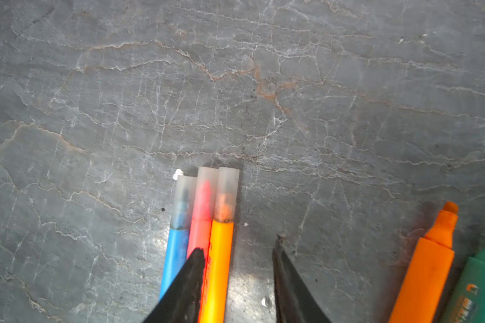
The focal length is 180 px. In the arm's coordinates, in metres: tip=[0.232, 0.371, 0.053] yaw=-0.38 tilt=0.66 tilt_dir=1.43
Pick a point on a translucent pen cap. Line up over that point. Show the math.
Translucent pen cap: at (228, 174)
Going straight down, the gripper lands at: (244, 237)
Gap right in the picture ≈ -0.009 m
Gap up in the picture ≈ 0.043 m
Picture right, in the arm's axes = (cos(yaw), sin(yaw)) = (cos(-0.38), sin(-0.38)) = (0.929, -0.371)
Picture up, in the arm's axes = (-sin(yaw), cos(yaw)) = (0.371, 0.929)
Move = gap right × picture right + gap up × picture up = -0.009 × (0.929, -0.371) + 0.043 × (0.371, 0.929) = (0.008, 0.043) m
New position = tip + move = (0.232, 0.371) + (0.008, 0.043) = (0.240, 0.414) m
Length of the move = √(0.008² + 0.043²) = 0.044 m
Lined up already (within 0.02 m)? 0.044 ≥ 0.02, so no
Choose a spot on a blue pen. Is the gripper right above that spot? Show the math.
Blue pen: at (186, 183)
Going straight down, the gripper lands at: (244, 237)
Gap right in the picture ≈ -0.040 m
Gap up in the picture ≈ 0.037 m
Picture right, in the arm's axes = (cos(yaw), sin(yaw)) = (cos(-0.38), sin(-0.38)) = (0.929, -0.371)
Picture up, in the arm's axes = (-sin(yaw), cos(yaw)) = (0.371, 0.929)
Move = gap right × picture right + gap up × picture up = -0.040 × (0.929, -0.371) + 0.037 × (0.371, 0.929) = (-0.023, 0.049) m
New position = tip + move = (0.232, 0.371) + (-0.023, 0.049) = (0.209, 0.420) m
Length of the move = √((-0.023)² + 0.049²) = 0.054 m
Lined up (within 0.02 m)? 0.054 ≥ 0.02, so no
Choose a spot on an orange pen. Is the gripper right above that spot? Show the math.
Orange pen: at (433, 258)
Going straight down, the gripper lands at: (244, 237)
Gap right in the picture ≈ 0.112 m
Gap up in the picture ≈ -0.005 m
Picture right, in the arm's axes = (cos(yaw), sin(yaw)) = (cos(-0.38), sin(-0.38)) = (0.929, -0.371)
Picture up, in the arm's axes = (-sin(yaw), cos(yaw)) = (0.371, 0.929)
Move = gap right × picture right + gap up × picture up = 0.112 × (0.929, -0.371) + (-0.005) × (0.371, 0.929) = (0.102, -0.046) m
New position = tip + move = (0.232, 0.371) + (0.102, -0.046) = (0.334, 0.325) m
Length of the move = √(0.102² + (-0.046)²) = 0.112 m
Lined up (within 0.02 m)? 0.112 ≥ 0.02, so no
